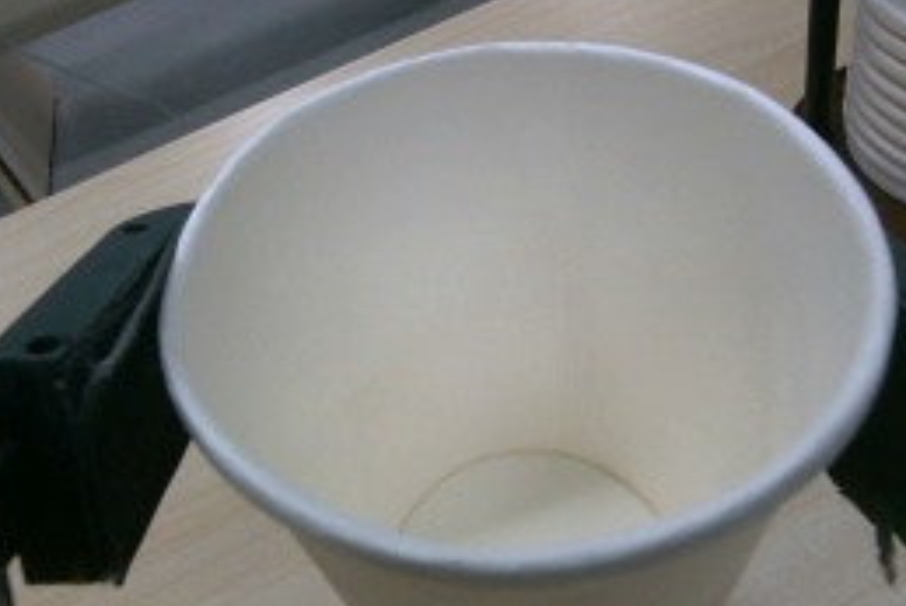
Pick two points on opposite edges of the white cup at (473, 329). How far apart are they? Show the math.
Actual size ≈ 6.5 cm
Opposite edges: (162, 329), (890, 329)
Size in pixels = 890 − 162 = 728 px
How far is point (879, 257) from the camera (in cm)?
6.8
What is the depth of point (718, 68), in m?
0.25
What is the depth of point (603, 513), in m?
0.13
